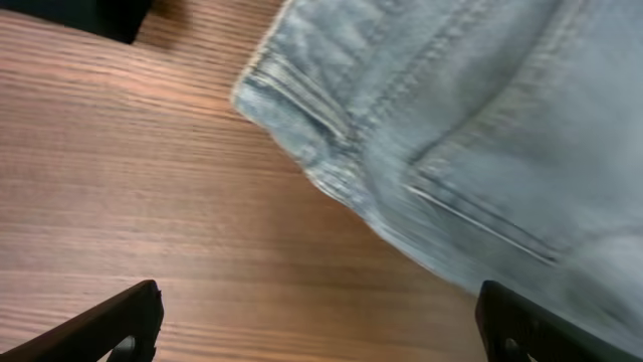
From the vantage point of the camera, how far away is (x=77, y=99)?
0.148 metres

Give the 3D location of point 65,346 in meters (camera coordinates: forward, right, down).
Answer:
(0.061, -0.049, 0.031)

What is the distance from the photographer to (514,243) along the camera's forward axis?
0.188m

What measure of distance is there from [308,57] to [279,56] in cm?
1.3

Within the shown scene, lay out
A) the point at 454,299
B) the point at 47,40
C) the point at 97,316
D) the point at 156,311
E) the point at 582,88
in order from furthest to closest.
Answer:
the point at 454,299 > the point at 582,88 > the point at 47,40 > the point at 156,311 > the point at 97,316

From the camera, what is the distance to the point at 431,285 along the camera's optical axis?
0.191 m

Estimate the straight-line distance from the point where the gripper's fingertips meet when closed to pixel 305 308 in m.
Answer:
0.103

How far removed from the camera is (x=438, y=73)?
157 millimetres

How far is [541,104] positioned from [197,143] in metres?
0.173

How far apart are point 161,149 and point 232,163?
0.034 meters

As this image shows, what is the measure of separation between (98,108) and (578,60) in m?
0.232

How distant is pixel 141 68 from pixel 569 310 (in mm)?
280

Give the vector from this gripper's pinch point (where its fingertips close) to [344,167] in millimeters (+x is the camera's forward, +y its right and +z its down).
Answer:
(71, 12, -41)

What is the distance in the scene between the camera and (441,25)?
150 millimetres

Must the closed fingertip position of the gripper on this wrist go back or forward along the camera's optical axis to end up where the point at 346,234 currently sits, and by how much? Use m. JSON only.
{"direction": "forward", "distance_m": 0.082}

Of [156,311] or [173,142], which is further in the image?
[173,142]

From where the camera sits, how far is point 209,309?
0.185 meters

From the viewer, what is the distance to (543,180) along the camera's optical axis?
0.581ft

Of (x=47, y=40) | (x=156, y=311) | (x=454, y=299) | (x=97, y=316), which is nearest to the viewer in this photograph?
(x=97, y=316)

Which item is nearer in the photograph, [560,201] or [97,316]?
[97,316]

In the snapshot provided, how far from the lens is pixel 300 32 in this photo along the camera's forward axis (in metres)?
0.147

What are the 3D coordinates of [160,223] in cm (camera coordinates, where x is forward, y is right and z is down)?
(16.8, -8.4, 2.2)

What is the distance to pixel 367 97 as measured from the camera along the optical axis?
0.516 feet

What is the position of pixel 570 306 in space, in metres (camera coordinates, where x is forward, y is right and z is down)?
(0.204, 0.157, 0.079)

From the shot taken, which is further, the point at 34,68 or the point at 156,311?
the point at 34,68

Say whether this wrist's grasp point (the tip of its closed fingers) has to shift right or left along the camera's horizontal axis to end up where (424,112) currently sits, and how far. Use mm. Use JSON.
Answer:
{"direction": "right", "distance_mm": 52}

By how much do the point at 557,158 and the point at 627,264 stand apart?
91 mm
